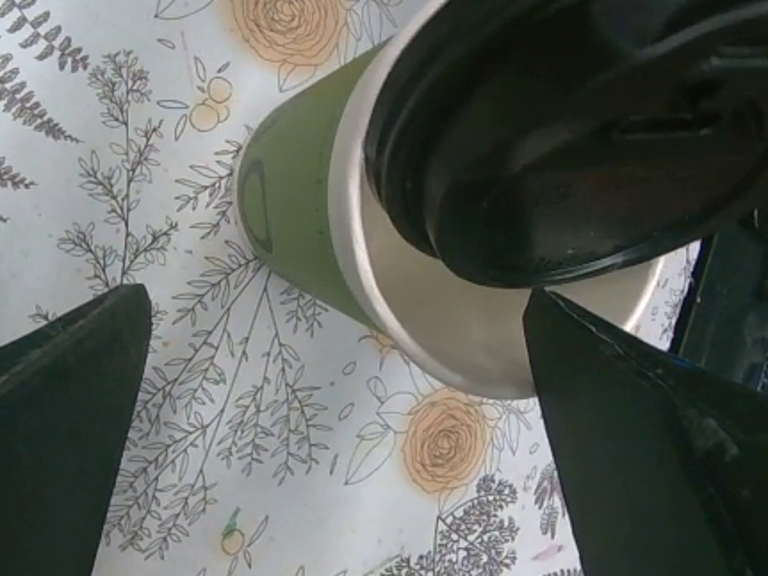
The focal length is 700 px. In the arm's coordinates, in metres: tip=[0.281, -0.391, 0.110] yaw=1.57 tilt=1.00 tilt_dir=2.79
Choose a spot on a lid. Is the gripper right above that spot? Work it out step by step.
Lid: at (676, 45)
Spot straight below the gripper: (337, 304)
Gap right in the picture ≈ 0.014 m
Gap up in the picture ≈ 0.040 m
Picture right, in the arm's axes = (cos(yaw), sin(yaw)) = (cos(1.57), sin(1.57)) = (0.001, 1.000)
Picture up, in the arm's axes = (-sin(yaw), cos(yaw)) = (-1.000, 0.001)
Move = gap right × picture right + gap up × picture up = 0.014 × (0.001, 1.000) + 0.040 × (-1.000, 0.001) = (-0.040, 0.014) m
New position = tip + move = (0.281, -0.391) + (-0.040, 0.014) = (0.241, -0.377) m
Distance to move = √((-0.040)² + 0.014²) = 0.042 m
Lined up (within 0.02 m)? 0.042 ≥ 0.02, so no
